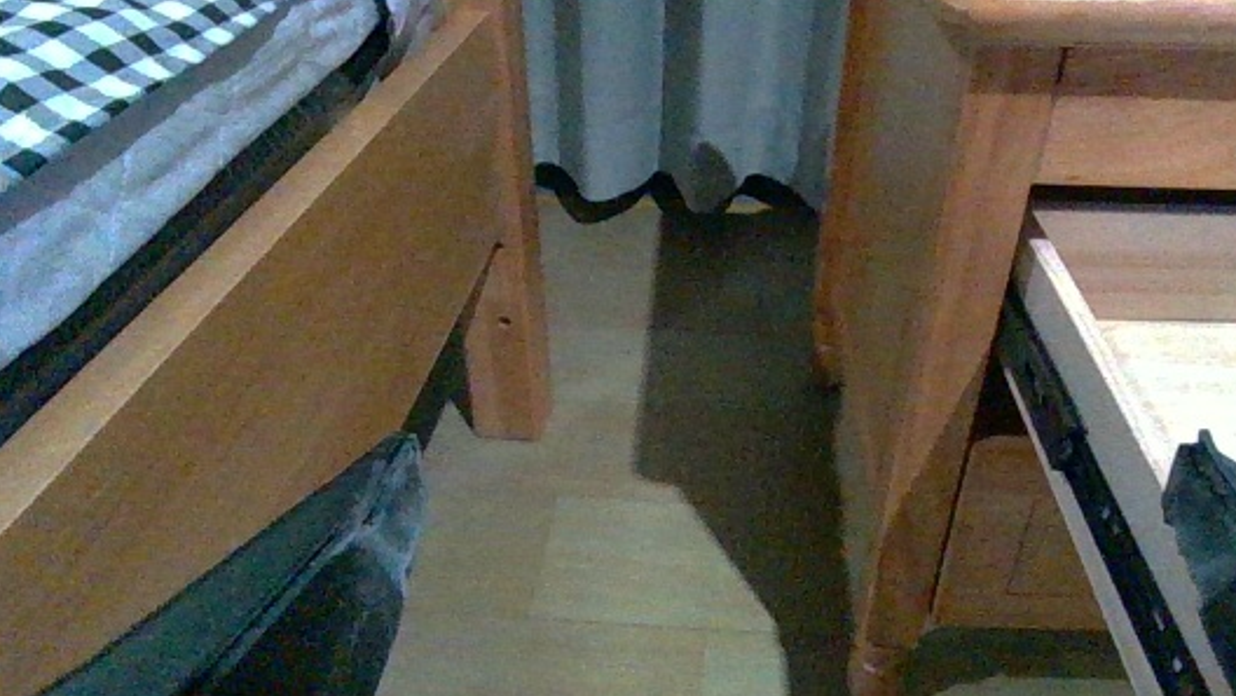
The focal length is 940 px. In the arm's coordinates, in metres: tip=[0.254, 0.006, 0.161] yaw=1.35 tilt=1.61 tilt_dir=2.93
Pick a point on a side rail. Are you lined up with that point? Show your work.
Side rail: at (1108, 502)
Where the gripper would land if it went straight down: below the picture
Error right in the picture ≈ 0.135 m
Error up in the picture ≈ 0.172 m
Picture right, in the arm's axes = (cos(yaw), sin(yaw)) = (cos(1.35), sin(1.35)) = (0.219, 0.976)
Picture up, in the arm's axes = (-sin(yaw), cos(yaw)) = (-0.976, 0.219)
Move = error right × picture right + error up × picture up = 0.135 × (0.219, 0.976) + 0.172 × (-0.976, 0.219) = (-0.138, 0.169) m
New position = tip + move = (0.254, 0.006) + (-0.138, 0.169) = (0.116, 0.175) m
Distance to move = √((-0.138)² + 0.169²) = 0.218 m
Lined up (within 0.02 m)? 0.218 ≥ 0.02, so no
